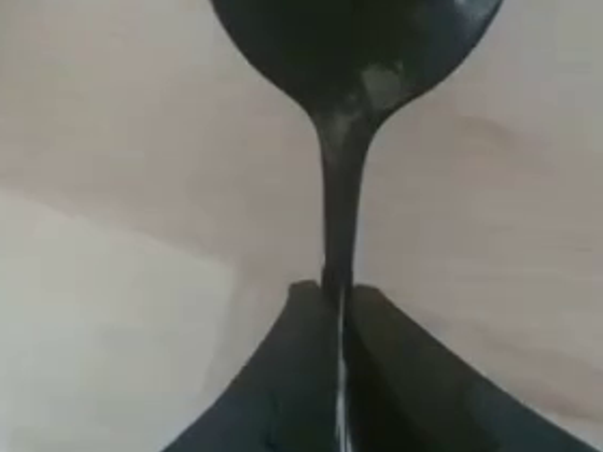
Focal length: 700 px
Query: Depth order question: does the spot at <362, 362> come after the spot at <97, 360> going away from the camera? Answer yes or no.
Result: no
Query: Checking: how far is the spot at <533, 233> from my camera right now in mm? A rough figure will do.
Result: Around 164 millimeters.
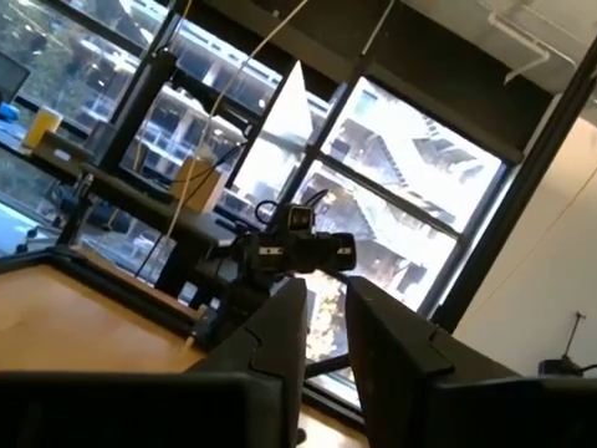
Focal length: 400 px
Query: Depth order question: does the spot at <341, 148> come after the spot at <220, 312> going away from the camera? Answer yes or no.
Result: yes
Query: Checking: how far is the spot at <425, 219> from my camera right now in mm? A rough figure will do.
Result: Around 3210 millimeters.
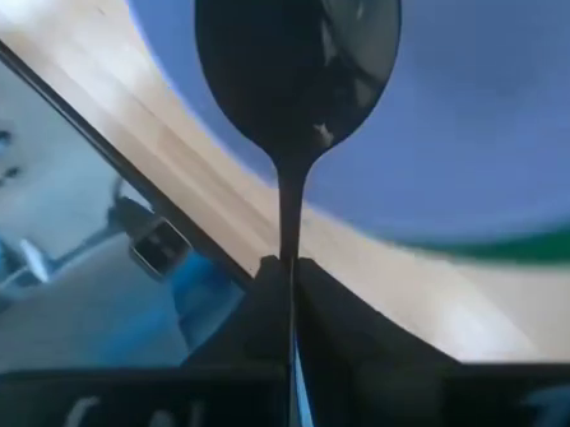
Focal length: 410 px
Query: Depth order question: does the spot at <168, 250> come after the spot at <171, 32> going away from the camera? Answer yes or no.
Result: yes
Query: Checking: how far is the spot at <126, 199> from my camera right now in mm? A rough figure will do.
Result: Around 394 millimeters.
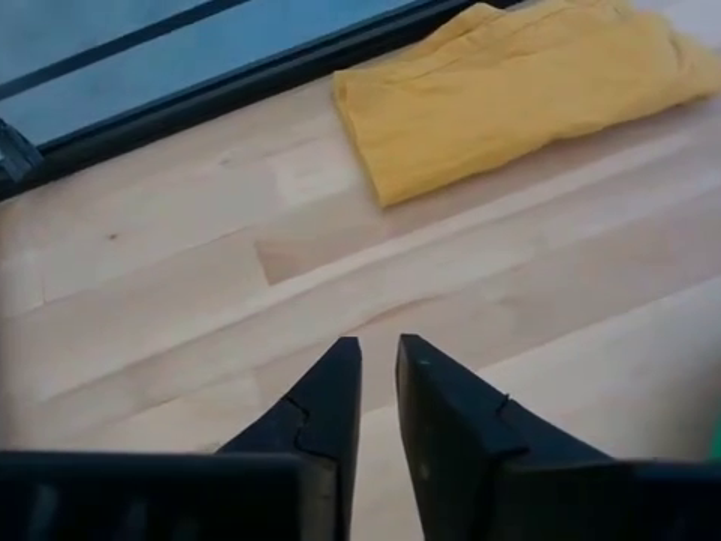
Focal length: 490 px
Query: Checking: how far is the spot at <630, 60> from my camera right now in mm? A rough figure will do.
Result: Around 333 millimeters.
